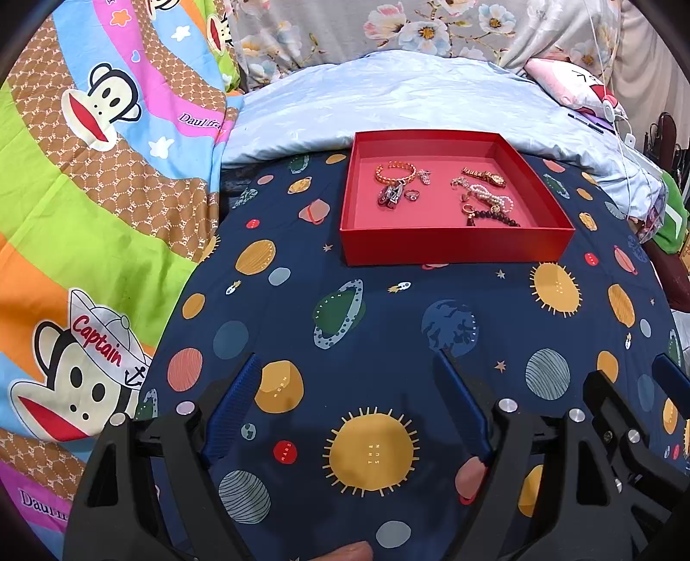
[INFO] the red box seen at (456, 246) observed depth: 22.9 centimeters
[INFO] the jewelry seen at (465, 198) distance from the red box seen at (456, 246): 11.7 centimeters
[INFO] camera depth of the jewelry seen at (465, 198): 30.4 centimeters
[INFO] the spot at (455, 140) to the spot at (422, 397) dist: 37.7 centimeters
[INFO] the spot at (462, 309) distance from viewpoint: 22.1 centimeters
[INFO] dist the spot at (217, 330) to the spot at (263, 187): 26.2 centimeters
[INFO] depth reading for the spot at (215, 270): 30.2 centimeters
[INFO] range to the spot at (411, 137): 36.5 centimeters
